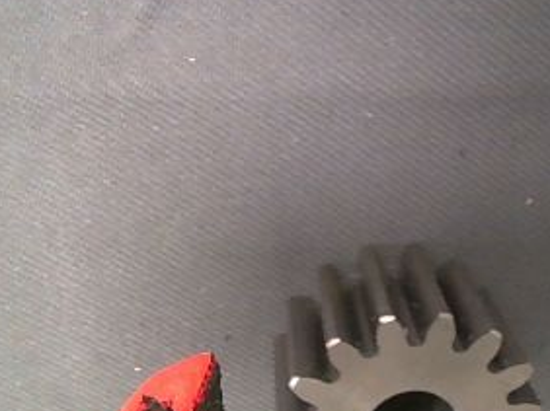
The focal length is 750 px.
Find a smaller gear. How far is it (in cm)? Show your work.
Location: (406, 396)
Edges: (279, 410), (529, 366)
Apparent span = sqrt((529 - 279)**2 + (410 - 366)**2) = 254 px
True span ~ 4.2 cm
Depth = focal length * true span / apparent span = 750 * 4.2 / 254 = 12.4 cm
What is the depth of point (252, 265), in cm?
13.4
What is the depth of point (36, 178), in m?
0.125
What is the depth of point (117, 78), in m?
0.121
